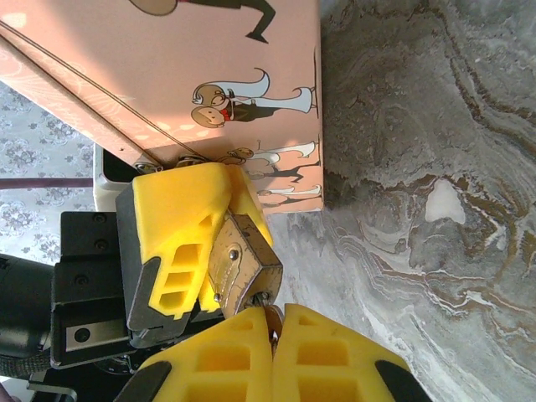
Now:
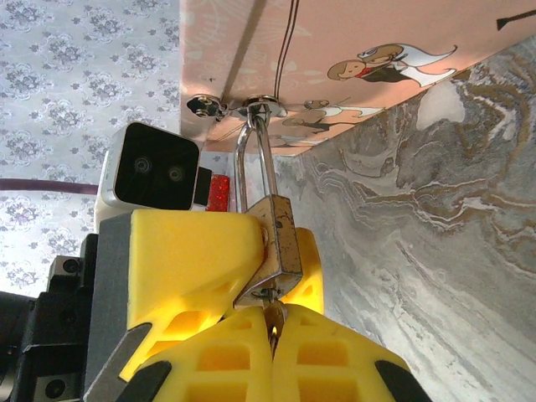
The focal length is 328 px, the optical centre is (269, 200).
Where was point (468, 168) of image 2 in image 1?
[470, 265]
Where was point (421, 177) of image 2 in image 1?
[430, 263]
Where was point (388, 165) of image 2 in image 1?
[401, 245]
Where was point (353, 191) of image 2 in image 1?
[370, 260]
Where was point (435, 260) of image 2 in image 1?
[445, 340]
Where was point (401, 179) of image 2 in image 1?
[413, 260]
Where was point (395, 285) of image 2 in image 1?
[411, 355]
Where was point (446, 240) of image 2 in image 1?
[454, 324]
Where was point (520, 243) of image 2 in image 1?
[515, 340]
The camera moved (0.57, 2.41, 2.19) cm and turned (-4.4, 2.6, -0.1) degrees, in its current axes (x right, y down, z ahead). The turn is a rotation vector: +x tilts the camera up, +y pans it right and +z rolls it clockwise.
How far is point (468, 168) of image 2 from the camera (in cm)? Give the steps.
Same point in image 1: (470, 265)
Lens distortion: small
Corrected for the turn = (470, 265) rotated by (4.4, -2.6, 0.1) degrees = (448, 238)
Shift in y = 238 - 168 = 70 px
Pixels from centre = 238 - 200 = 38 px
Depth = (focal length * move down - pixels from centre * move ahead) / shift = (328 * 2.41 - 38 * 2.19) / 70 = (790.48 - 83.22) / 70 = 707.26 / 70 = 10.1 cm
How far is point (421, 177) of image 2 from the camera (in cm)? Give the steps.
Same point in image 1: (430, 263)
Lens distortion: small
Corrected for the turn = (430, 263) rotated by (4.4, -2.6, 0.1) degrees = (410, 236)
Shift in y = 236 - 177 = 59 px
Pixels from centre = 236 - 200 = 36 px
Depth = (focal length * move down - pixels from centre * move ahead) / shift = (328 * 2.41 - 36 * 2.19) / 59 = (790.48 - 78.84) / 59 = 711.64 / 59 = 12.1 cm
